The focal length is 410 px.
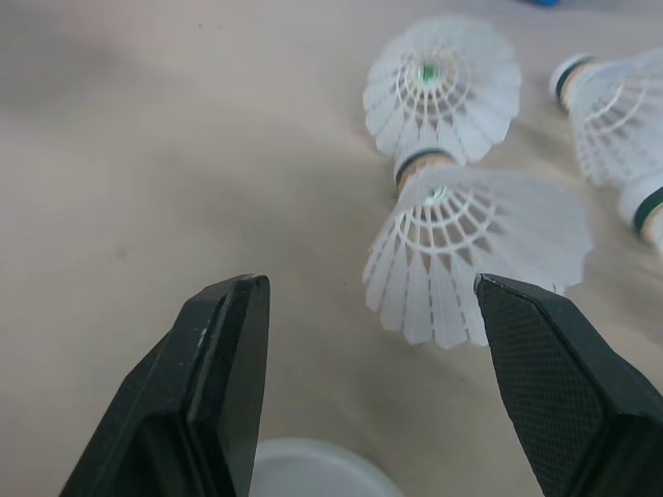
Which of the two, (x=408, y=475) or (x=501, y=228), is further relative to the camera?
(x=501, y=228)

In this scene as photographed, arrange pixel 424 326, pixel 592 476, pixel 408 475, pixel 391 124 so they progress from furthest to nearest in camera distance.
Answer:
pixel 391 124 > pixel 424 326 > pixel 408 475 > pixel 592 476

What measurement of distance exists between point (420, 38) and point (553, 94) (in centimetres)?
8.2

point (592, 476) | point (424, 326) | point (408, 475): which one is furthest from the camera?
point (424, 326)

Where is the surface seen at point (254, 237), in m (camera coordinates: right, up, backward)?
(-0.030, 0.004, -0.156)

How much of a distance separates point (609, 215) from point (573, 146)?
0.046 metres

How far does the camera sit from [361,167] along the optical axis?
0.187 metres

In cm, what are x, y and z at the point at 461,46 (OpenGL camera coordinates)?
(6.0, 9.5, -18.9)

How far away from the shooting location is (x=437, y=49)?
191 millimetres

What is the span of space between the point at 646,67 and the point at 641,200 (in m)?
0.067

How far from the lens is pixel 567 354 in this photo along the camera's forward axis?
0.212 feet

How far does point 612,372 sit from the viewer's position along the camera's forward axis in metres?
0.062

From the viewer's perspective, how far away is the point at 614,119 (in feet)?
0.587

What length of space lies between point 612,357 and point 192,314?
0.070m

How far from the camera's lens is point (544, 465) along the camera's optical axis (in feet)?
0.229

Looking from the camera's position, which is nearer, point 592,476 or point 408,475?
point 592,476

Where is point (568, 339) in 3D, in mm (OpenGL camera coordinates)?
(39, -15, -67)

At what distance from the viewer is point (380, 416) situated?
0.111 m

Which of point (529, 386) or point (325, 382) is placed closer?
point (529, 386)

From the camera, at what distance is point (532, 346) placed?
0.243ft

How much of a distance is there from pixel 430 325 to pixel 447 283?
17 mm

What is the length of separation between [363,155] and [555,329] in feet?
0.452

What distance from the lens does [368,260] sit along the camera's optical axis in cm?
15.4
